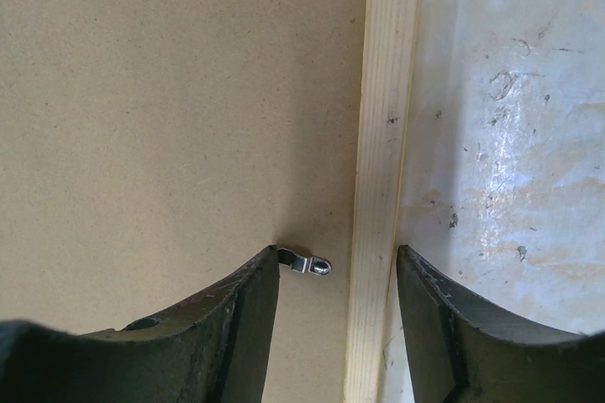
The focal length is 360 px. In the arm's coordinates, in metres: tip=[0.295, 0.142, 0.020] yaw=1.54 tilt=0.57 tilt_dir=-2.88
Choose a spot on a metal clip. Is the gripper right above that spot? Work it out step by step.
Metal clip: at (314, 264)
Going straight down, the gripper lands at: (339, 251)
Error right in the image ~ -0.011 m
Error up in the image ~ -0.007 m
Image right, in the arm's axes = (cos(yaw), sin(yaw)) = (cos(1.54), sin(1.54)) = (0.031, 1.000)
Image up, in the arm's axes = (-sin(yaw), cos(yaw)) = (-1.000, 0.031)
Move = error right * image right + error up * image up = -0.011 * (0.031, 1.000) + (-0.007) * (-1.000, 0.031) = (0.007, -0.011) m
New position = tip + move = (0.295, 0.142) + (0.007, -0.011) = (0.302, 0.131) m
Distance to move = sqrt(0.007**2 + (-0.011)**2) = 0.013 m
Lined up (within 0.02 m)? 0.013 < 0.02, so yes
